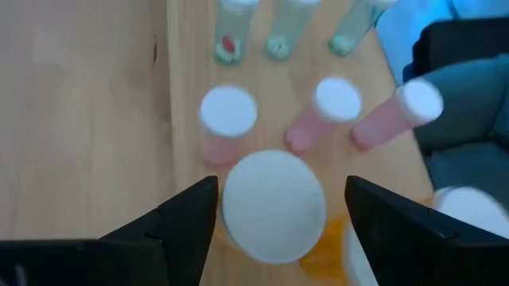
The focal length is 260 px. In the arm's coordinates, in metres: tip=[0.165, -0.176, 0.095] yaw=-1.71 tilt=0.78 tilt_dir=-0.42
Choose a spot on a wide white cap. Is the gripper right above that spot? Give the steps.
Wide white cap: at (273, 206)
Spot straight below the gripper: (280, 190)
Offset right in the image ≈ -0.004 m
Offset up in the image ≈ -0.008 m
Image right, in the arm's axes = (cos(yaw), sin(yaw)) = (cos(-1.71), sin(-1.71)) = (-0.139, -0.990)
Image up, in the arm's axes = (-sin(yaw), cos(yaw)) = (0.990, -0.139)
Move = offset right × image right + offset up × image up = -0.004 × (-0.139, -0.990) + (-0.008) × (0.990, -0.139) = (-0.007, 0.005) m
Goal = tip + move = (0.165, -0.176) + (-0.007, 0.005) = (0.158, -0.171) m
Distance to move = √((-0.007)² + 0.005²) = 0.009 m
Lined up (within 0.02 m)? 0.009 < 0.02, so yes
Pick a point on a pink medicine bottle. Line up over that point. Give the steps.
Pink medicine bottle: at (412, 107)
Spot straight below the gripper: (280, 190)
Offset right in the image ≈ 0.082 m
Offset up in the image ≈ 0.052 m
Image right, in the arm's axes = (cos(yaw), sin(yaw)) = (cos(-1.71), sin(-1.71)) = (-0.139, -0.990)
Image up, in the arm's axes = (-sin(yaw), cos(yaw)) = (0.990, -0.139)
Move = offset right × image right + offset up × image up = 0.082 × (-0.139, -0.990) + 0.052 × (0.990, -0.139) = (0.040, -0.088) m
Goal = tip + move = (0.165, -0.176) + (0.040, -0.088) = (0.205, -0.264) m
Distance to move = √(0.040² + (-0.088)²) = 0.097 m
Lined up already (within 0.02 m)? 0.097 ≥ 0.02, so no
